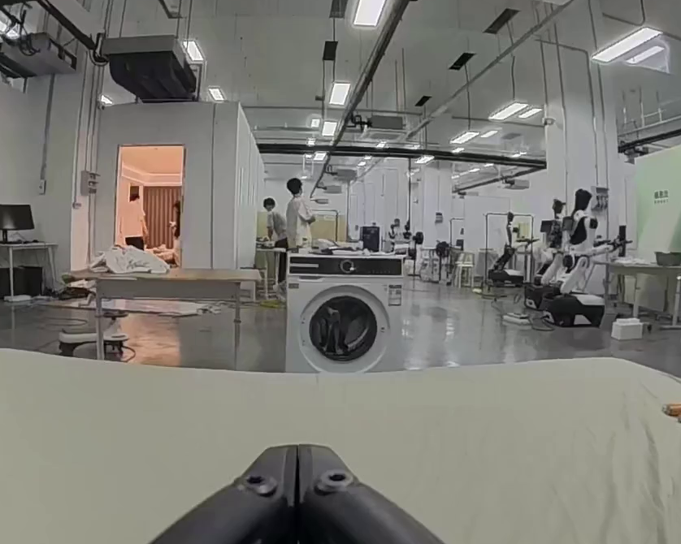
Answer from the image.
| the spot at (518, 464) observed depth | 2.3 feet. |
| lens-to-spot at (516, 462) distance | 2.4 feet. |
| the spot at (28, 239) z-depth | 17.4 feet. |
